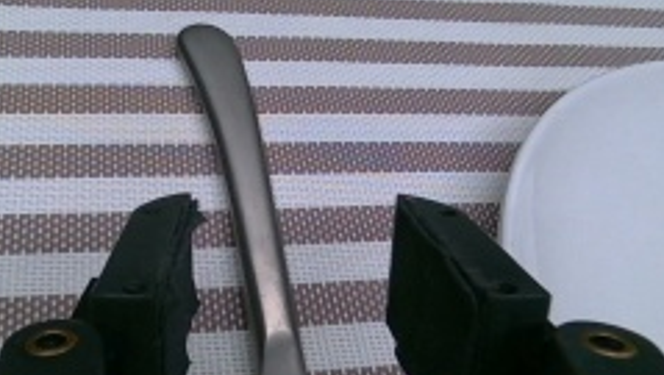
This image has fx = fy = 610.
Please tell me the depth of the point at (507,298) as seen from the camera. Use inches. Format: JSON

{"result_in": 2.9}

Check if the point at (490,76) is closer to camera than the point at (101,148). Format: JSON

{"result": false}

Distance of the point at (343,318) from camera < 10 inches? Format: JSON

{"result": true}

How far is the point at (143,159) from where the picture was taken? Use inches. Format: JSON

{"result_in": 6.4}

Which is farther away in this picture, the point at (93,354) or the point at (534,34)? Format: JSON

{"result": "point at (534,34)"}

